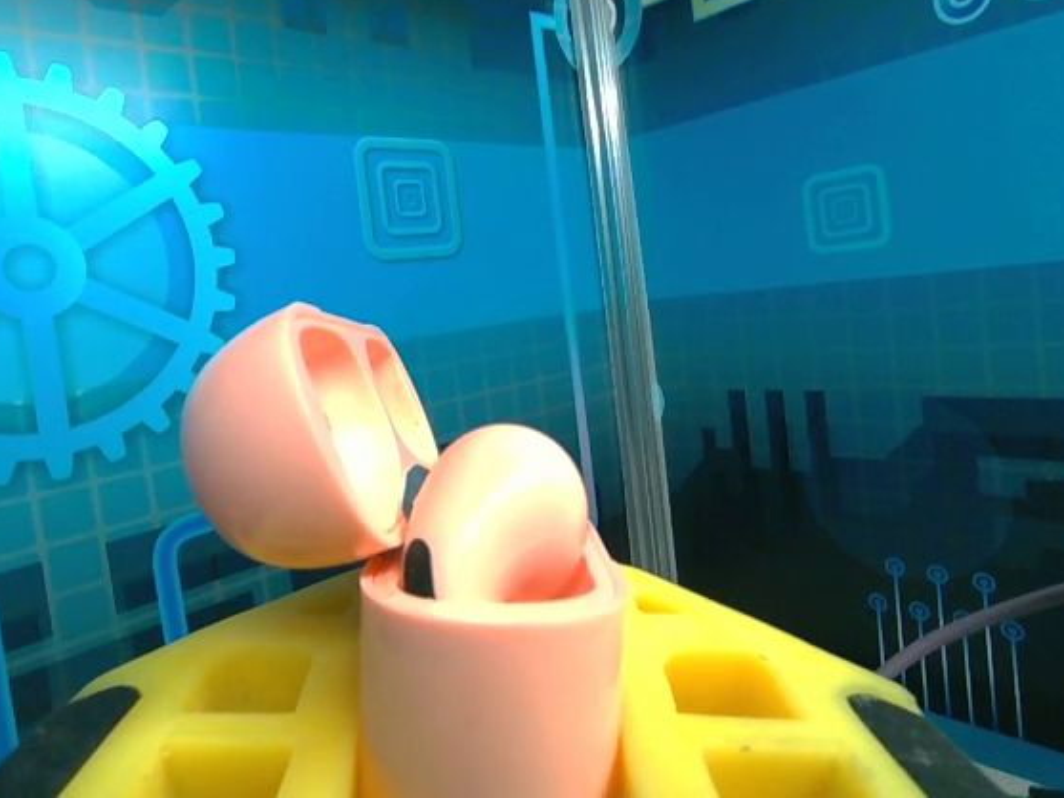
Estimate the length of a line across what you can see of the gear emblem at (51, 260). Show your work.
Physical span ≈ 28.5 cm
Endpoints: (51, 67), (51, 476)
Apparent span = 476 - 67 = 409 px
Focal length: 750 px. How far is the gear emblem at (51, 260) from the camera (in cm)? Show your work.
Depth = focal length * physical span / apparent span = 750 * 28.5 / 409 = 52.3 cm
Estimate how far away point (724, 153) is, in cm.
78.3
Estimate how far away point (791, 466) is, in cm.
76.9
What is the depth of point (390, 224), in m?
0.698
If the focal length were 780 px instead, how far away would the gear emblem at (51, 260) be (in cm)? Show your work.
Depth = focal length * physical span / apparent span = 780 * 28.5 / 409 = 54.4 cm
